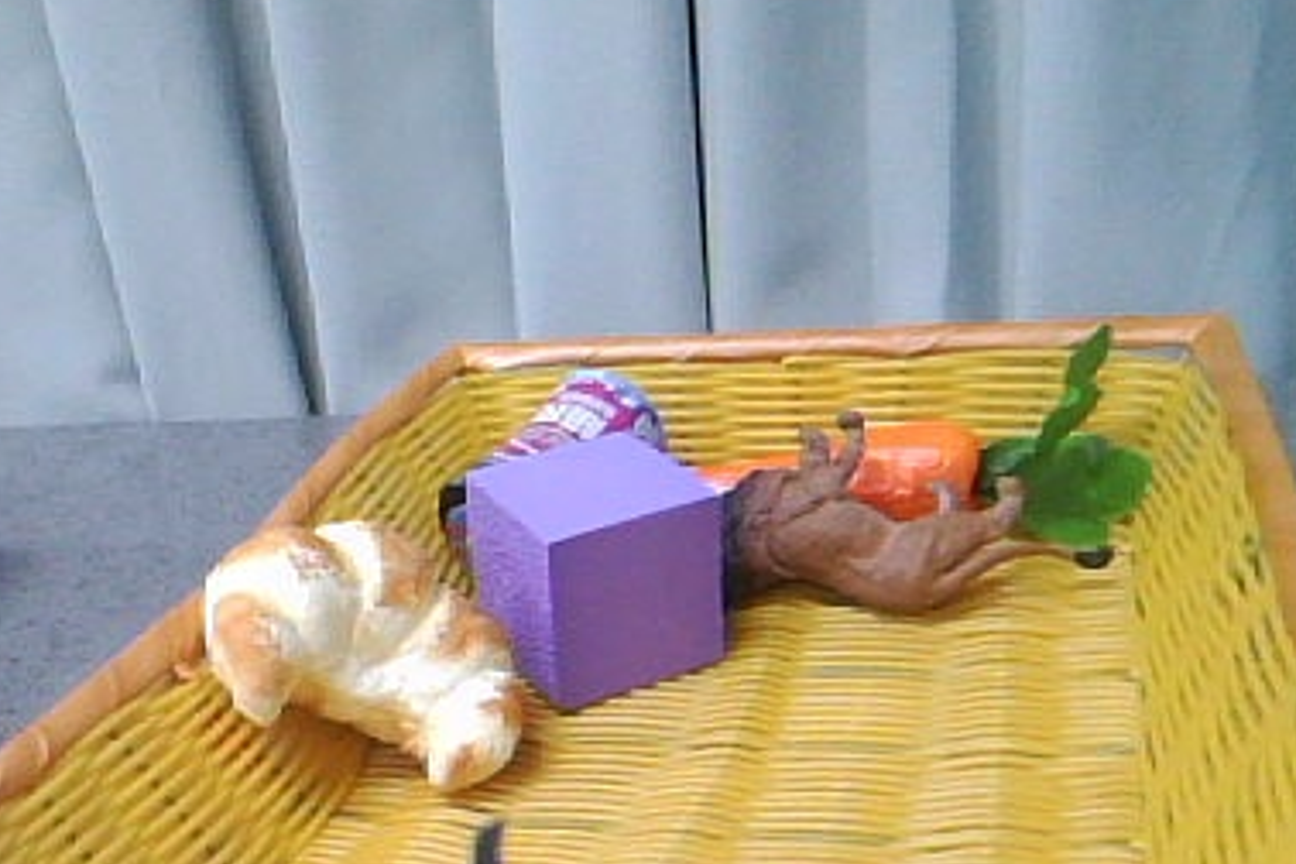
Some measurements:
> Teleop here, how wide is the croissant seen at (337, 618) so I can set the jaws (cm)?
5.6 centimeters.
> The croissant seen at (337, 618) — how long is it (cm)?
9.5 centimeters.
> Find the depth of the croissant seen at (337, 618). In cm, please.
46.4 centimeters.
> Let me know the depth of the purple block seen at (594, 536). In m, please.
0.488 meters.
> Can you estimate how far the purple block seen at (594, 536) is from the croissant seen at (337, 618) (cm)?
8.0 centimeters.
